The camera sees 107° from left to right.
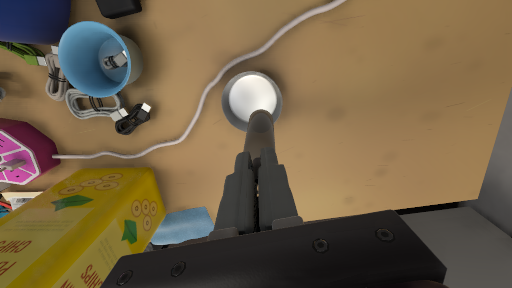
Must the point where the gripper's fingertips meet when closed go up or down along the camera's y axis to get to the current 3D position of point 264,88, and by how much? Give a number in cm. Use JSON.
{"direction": "up", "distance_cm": 10.2}

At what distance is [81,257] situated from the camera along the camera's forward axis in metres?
0.226

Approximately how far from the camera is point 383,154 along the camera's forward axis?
336mm

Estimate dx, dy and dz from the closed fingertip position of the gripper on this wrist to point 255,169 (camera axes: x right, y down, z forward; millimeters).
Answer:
(-2, 2, -11)

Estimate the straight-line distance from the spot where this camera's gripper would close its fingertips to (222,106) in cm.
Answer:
15.8

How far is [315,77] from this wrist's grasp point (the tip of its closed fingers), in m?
0.199

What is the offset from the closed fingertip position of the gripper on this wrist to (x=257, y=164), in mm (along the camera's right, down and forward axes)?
(-1, -1, -7)

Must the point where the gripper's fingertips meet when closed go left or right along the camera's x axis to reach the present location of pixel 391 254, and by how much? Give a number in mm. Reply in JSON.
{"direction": "right", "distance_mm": 32}

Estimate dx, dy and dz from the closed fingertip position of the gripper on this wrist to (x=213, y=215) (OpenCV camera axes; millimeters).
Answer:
(-94, 137, 261)

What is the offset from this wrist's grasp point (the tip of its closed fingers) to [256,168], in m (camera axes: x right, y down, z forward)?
(-0.002, 0.002, -0.010)

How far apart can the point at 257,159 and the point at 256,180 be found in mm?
23

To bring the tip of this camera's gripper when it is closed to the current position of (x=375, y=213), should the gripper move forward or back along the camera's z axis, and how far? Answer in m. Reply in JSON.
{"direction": "back", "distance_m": 0.092}

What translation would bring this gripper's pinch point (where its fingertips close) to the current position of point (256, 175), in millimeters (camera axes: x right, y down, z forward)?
(-2, 6, -17)

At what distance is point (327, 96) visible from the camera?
0.299 m

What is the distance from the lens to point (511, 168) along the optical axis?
2.864ft

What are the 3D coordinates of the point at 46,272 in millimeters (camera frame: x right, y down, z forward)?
(-208, 128, 191)

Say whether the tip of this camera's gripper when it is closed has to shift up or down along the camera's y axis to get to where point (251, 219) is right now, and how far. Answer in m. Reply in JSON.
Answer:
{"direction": "down", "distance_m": 0.017}

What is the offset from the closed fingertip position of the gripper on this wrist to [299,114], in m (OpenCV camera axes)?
(0.069, -0.065, 0.160)
